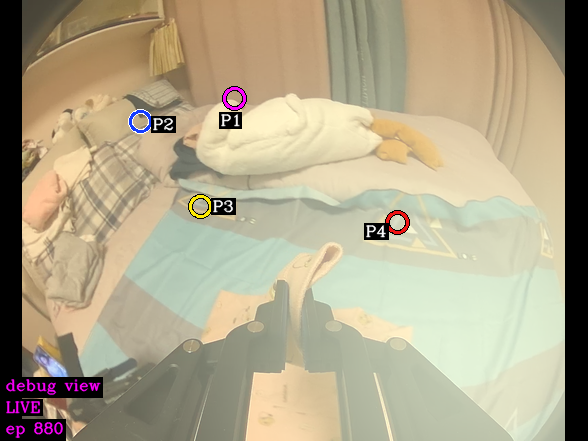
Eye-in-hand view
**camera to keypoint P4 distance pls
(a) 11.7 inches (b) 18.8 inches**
(b)

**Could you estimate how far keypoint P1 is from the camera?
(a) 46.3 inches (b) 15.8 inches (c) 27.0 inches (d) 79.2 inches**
(a)

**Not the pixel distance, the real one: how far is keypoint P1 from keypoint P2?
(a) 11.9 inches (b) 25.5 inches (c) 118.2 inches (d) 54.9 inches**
(b)

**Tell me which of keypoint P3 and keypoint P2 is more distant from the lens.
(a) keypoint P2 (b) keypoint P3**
(a)

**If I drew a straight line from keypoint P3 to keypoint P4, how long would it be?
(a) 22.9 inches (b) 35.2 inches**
(a)

